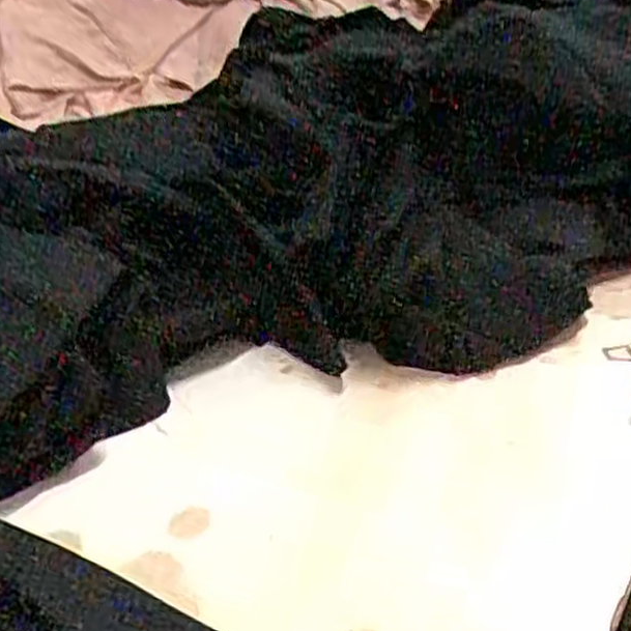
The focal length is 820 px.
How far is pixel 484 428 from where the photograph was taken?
59.9cm

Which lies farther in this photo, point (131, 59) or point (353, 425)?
point (131, 59)

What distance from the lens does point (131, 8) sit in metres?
1.26

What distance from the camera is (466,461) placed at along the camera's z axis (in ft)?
1.96

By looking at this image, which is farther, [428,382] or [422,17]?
[422,17]

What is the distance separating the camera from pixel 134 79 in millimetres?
1245

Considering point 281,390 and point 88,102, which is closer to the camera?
point 281,390

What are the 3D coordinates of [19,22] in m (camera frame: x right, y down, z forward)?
(-0.403, -0.397, 1.226)

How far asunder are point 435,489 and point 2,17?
3.246 ft

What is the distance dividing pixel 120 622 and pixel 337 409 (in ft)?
0.76

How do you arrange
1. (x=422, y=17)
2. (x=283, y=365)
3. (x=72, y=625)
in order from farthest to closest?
1. (x=422, y=17)
2. (x=283, y=365)
3. (x=72, y=625)

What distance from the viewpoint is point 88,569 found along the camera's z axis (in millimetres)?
477

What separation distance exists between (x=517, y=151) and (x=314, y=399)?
248 millimetres

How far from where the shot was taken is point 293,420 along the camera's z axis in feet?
2.01

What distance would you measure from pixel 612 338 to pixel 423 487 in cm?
18.9

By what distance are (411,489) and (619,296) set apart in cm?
24.6

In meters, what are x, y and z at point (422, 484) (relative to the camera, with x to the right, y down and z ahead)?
(0.080, 0.127, 0.595)

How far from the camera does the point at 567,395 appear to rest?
597 mm

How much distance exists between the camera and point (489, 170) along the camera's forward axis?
680 mm

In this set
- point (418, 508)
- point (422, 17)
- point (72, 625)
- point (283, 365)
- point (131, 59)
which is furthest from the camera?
point (422, 17)

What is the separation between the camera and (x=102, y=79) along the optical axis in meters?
1.25

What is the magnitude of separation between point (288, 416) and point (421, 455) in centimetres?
10.4

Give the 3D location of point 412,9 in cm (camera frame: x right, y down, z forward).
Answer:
(18.9, -56.5, 160.0)
